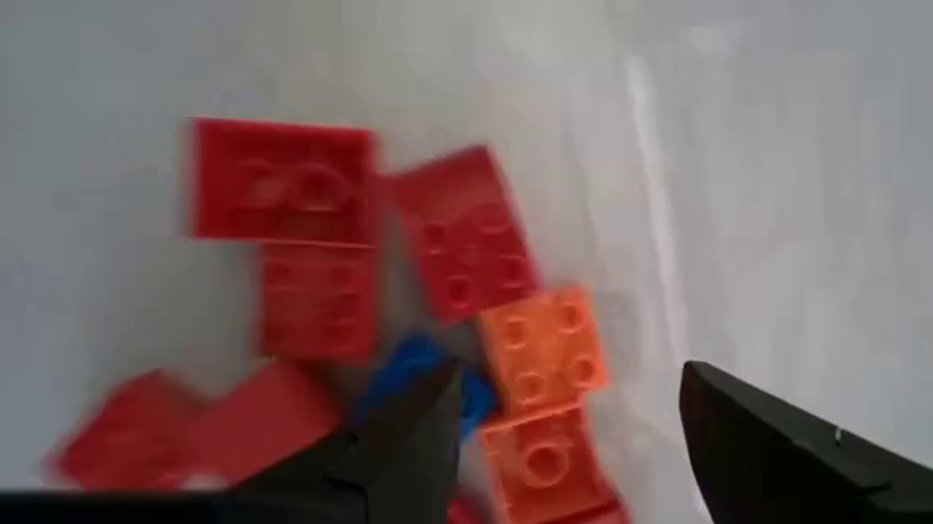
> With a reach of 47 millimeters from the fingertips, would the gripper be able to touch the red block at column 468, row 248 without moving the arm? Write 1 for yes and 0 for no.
0
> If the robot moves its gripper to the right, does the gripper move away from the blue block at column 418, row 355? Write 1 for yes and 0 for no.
1
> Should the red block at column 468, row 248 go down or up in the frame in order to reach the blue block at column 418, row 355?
Down.
